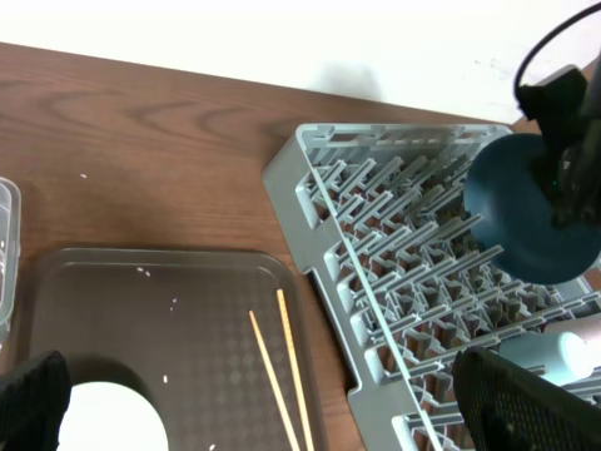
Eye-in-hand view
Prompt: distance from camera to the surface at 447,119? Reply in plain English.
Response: The surface at 447,119 lies at roughly 35.9 inches from the camera.

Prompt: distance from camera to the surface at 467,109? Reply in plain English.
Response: The surface at 467,109 lies at roughly 36.6 inches from the camera.

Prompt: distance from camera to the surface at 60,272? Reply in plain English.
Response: The surface at 60,272 lies at roughly 15.5 inches from the camera.

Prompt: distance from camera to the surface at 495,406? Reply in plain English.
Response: The surface at 495,406 lies at roughly 3.3 inches from the camera.

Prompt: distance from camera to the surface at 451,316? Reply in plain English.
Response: The surface at 451,316 lies at roughly 23.8 inches from the camera.

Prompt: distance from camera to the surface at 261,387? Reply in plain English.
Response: The surface at 261,387 lies at roughly 17.1 inches from the camera.

